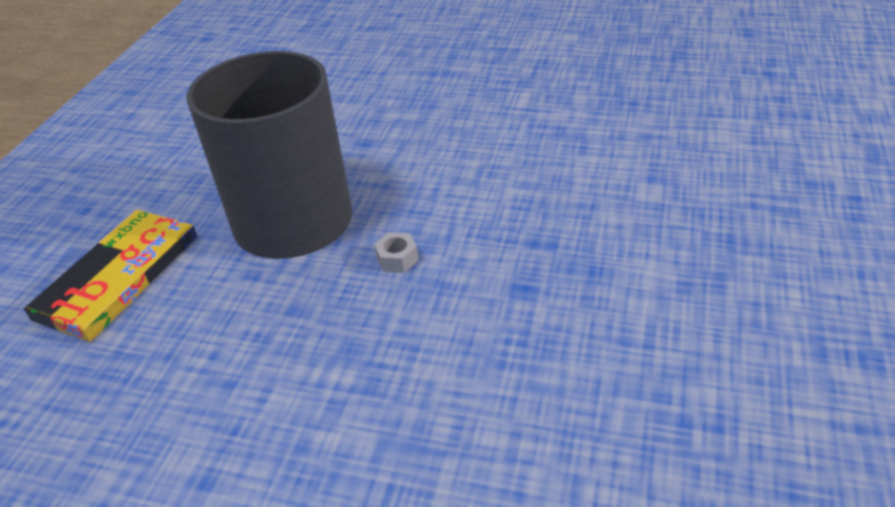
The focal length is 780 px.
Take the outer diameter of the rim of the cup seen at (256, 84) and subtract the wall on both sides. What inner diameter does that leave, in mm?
52
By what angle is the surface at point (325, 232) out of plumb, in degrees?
0
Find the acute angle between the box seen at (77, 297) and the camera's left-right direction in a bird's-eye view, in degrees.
65
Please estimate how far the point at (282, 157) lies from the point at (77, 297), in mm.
104
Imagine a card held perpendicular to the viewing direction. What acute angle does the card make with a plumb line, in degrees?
42
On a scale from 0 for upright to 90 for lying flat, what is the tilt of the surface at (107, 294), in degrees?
89
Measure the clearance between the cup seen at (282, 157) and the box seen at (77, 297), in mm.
15
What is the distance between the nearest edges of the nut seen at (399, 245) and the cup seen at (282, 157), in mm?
24
